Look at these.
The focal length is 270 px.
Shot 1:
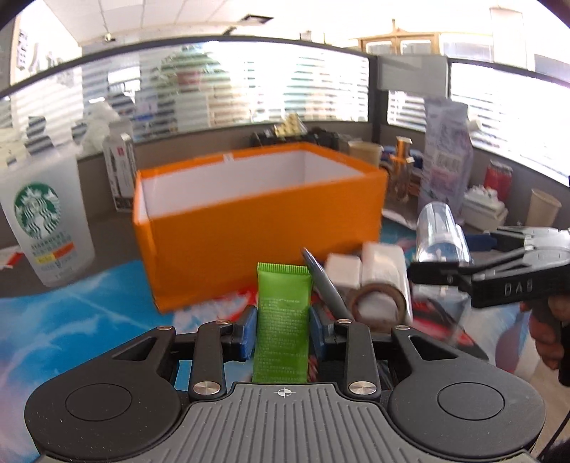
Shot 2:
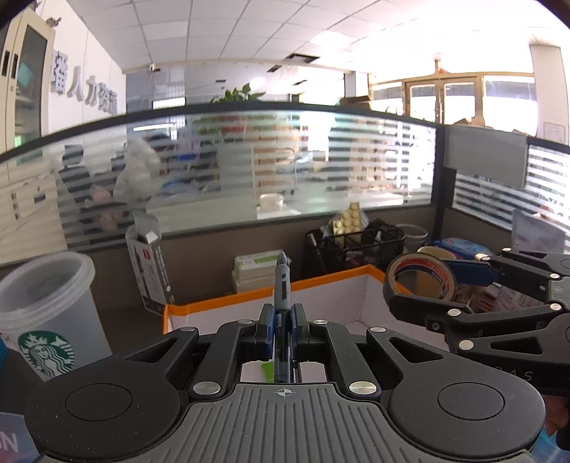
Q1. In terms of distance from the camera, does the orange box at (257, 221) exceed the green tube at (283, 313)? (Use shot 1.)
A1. Yes

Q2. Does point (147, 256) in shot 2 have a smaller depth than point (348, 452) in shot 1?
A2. No

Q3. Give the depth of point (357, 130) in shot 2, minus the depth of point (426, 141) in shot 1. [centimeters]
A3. 10.5

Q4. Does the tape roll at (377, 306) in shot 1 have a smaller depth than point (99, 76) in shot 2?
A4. Yes

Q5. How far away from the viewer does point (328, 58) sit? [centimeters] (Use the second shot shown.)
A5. 397.8

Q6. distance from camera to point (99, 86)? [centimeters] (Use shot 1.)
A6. 35.6

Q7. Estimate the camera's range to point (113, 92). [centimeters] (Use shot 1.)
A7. 37.9

